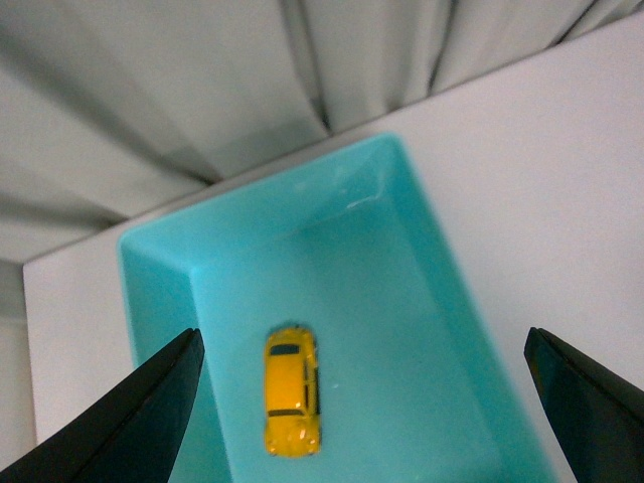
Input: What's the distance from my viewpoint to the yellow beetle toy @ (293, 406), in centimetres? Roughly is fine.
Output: 32 cm
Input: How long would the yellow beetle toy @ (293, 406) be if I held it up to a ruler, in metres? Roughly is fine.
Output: 0.10 m
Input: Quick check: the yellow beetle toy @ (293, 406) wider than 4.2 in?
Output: no
